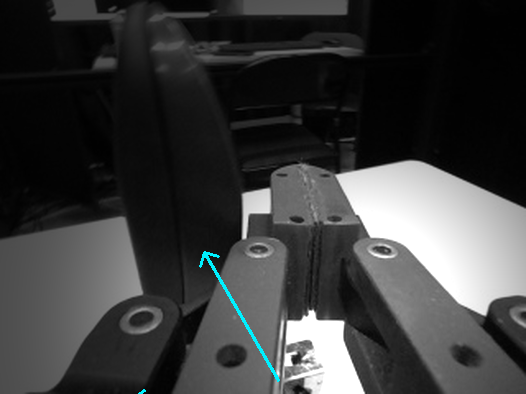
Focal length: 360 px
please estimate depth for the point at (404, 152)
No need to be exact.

Looks like 1.47 metres.

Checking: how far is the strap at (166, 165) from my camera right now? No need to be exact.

Roughly 0.08 metres from the viewpoint.

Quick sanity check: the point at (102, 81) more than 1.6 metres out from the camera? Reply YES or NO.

NO

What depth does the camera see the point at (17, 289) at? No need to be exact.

About 0.37 metres from the camera.

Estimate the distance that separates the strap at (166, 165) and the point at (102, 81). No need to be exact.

Around 1.06 metres.

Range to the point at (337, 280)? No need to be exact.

The depth is 0.09 metres.

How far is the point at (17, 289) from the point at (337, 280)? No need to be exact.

Looks like 0.40 metres.

